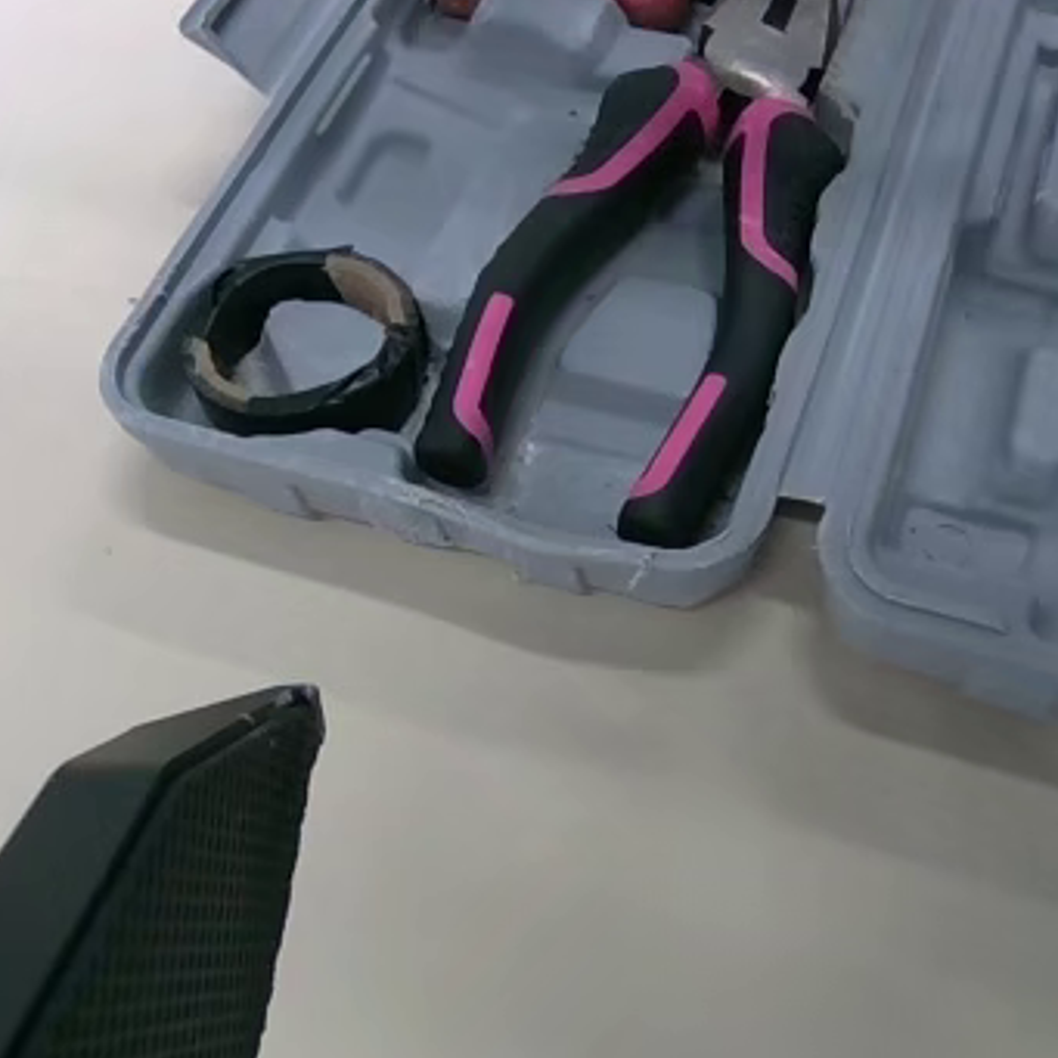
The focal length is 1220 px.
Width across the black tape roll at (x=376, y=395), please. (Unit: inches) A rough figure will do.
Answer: 2 in wide.
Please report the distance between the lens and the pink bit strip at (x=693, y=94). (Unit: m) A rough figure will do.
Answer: 0.25 m.
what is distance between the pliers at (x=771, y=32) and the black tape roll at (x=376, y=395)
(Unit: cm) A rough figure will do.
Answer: Close to 12 cm.
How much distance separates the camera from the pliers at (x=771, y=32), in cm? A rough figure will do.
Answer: It's about 26 cm away.
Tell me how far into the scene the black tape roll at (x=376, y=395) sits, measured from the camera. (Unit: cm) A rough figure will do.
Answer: I'd say 22 cm.
